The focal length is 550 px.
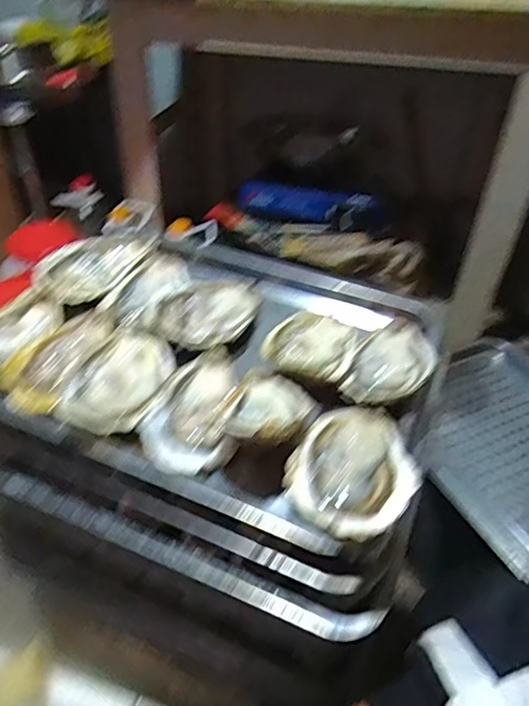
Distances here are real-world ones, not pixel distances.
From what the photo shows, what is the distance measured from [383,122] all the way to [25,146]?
3.107 ft

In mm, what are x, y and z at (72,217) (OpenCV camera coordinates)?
(-483, -339, 1349)

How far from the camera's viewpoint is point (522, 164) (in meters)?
1.146

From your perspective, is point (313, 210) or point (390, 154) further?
point (390, 154)

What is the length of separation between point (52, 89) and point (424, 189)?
45.18 inches

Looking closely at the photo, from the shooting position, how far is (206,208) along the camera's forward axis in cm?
208.7

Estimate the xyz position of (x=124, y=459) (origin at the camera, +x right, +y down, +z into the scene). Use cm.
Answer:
(-10.1, 7.6, 39.4)

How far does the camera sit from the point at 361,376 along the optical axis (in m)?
0.476

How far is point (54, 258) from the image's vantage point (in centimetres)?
56.8

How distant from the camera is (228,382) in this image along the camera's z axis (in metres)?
0.450

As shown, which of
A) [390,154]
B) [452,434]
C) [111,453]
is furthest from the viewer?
[390,154]

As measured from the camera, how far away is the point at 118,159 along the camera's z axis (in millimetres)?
1341

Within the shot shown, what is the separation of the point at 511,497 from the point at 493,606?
33.1 cm

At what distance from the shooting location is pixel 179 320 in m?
0.505

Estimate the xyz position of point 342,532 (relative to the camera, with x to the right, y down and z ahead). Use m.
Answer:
(0.048, 0.111, 0.346)

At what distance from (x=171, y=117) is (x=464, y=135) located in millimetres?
954

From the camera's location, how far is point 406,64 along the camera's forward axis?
970mm

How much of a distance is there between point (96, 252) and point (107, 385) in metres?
0.203

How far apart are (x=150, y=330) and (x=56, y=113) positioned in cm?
104.9

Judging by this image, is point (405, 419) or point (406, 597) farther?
point (406, 597)

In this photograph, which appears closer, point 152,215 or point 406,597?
point 406,597

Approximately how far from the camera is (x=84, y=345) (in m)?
0.482

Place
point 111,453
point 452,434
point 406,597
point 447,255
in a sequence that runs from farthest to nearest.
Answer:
1. point 447,255
2. point 406,597
3. point 452,434
4. point 111,453
